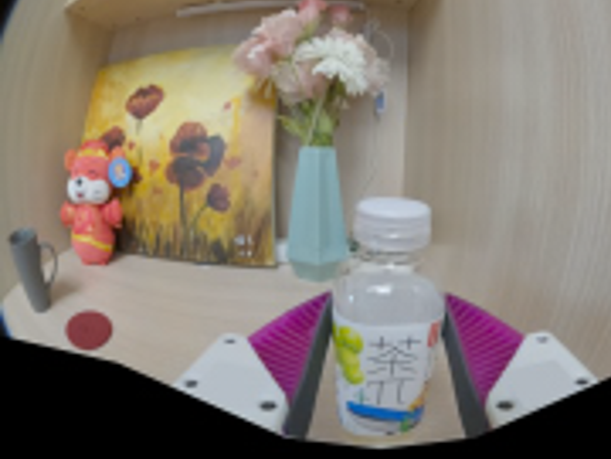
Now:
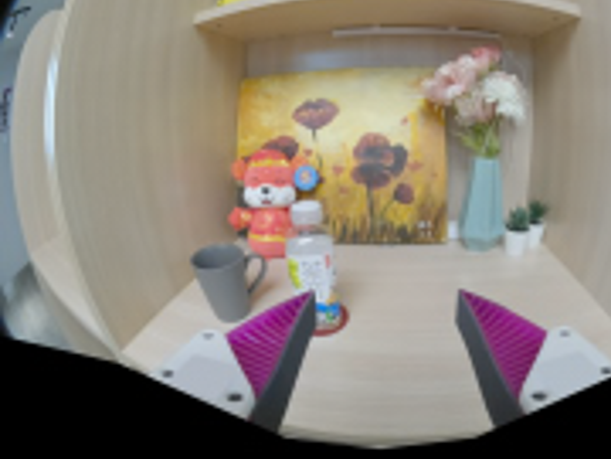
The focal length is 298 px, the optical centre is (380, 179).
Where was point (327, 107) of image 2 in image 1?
[154, 93]
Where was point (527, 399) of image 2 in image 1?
on the gripper
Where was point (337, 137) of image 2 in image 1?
[158, 128]
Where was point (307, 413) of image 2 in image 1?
out of view
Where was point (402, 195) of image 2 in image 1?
[216, 199]
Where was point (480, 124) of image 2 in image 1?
[306, 100]
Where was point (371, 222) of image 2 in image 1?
[183, 233]
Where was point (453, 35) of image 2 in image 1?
hidden
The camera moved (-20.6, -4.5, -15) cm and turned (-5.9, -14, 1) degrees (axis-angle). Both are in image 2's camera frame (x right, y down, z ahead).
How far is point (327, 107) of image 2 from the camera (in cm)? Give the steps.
Same point in image 1: (154, 93)
Lens distortion: too large to triangulate
Depth ≈ 65.8 cm
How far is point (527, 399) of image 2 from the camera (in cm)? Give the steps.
Same point in image 1: it moves with the camera, so can't triangulate
Depth ≈ 5.8 cm
